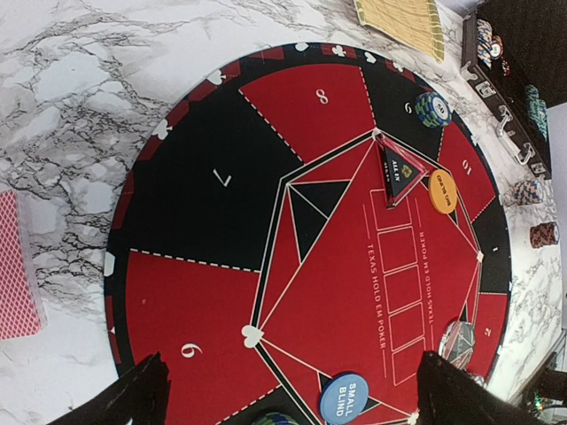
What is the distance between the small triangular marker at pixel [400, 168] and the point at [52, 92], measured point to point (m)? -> 0.297
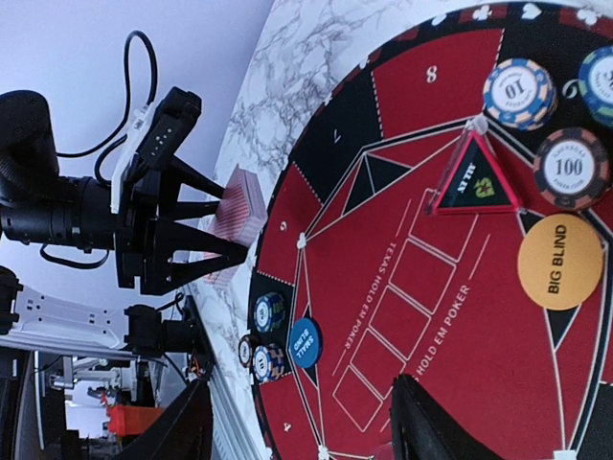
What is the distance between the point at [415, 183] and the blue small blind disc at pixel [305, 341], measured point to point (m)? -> 0.173
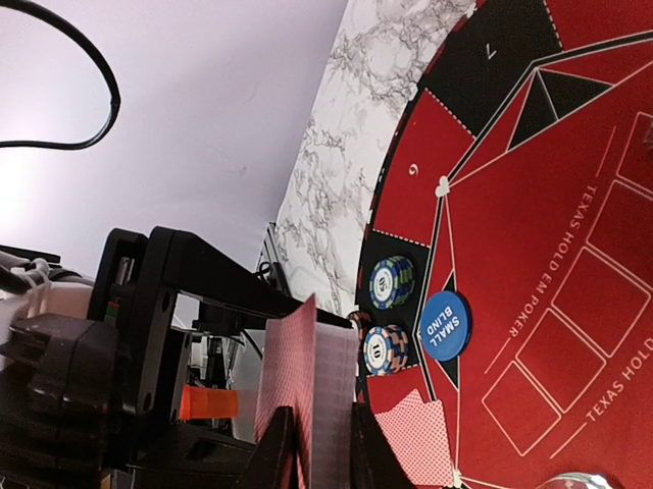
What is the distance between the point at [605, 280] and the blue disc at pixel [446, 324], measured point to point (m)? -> 0.113
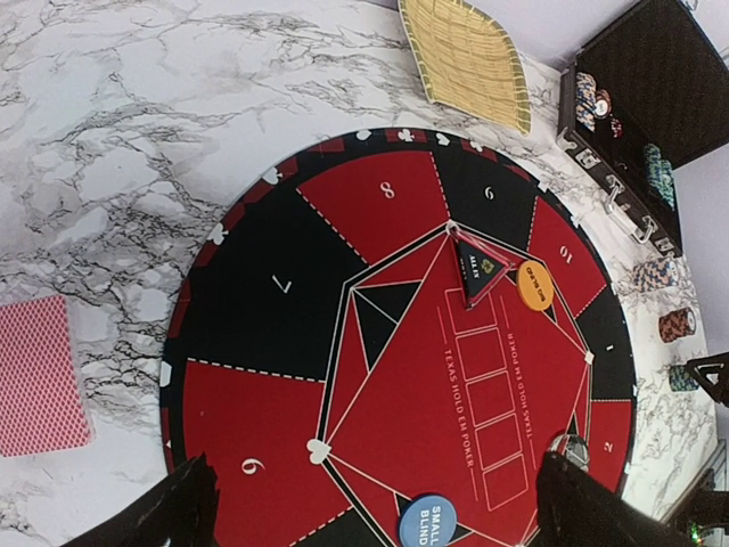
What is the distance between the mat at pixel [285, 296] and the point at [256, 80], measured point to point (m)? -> 0.187
